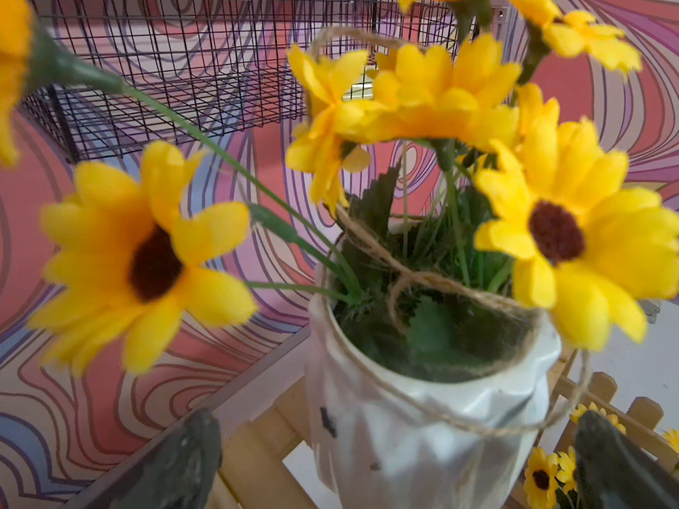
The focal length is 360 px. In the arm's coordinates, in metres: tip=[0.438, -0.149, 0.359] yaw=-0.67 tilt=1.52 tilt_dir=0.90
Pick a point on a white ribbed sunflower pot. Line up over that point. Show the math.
White ribbed sunflower pot: at (419, 479)
Where the gripper would land: (390, 437)
Gap right in the image ≈ 0.008 m
Gap up in the image ≈ -0.001 m
Image right, in the arm's axes = (cos(yaw), sin(yaw)) = (cos(-0.67), sin(-0.67)) = (0.784, -0.621)
Image up, in the arm's axes = (-sin(yaw), cos(yaw)) = (0.621, 0.784)
Move = gap right × image right + gap up × image up = 0.008 × (0.784, -0.621) + (-0.001) × (0.621, 0.784) = (0.006, -0.006) m
New position = tip + move = (0.438, -0.149) + (0.006, -0.006) = (0.444, -0.155) m
Length of the move = √(0.006² + (-0.006)²) = 0.008 m
Already lined up (within 0.02 m)? 0.008 < 0.02, so yes
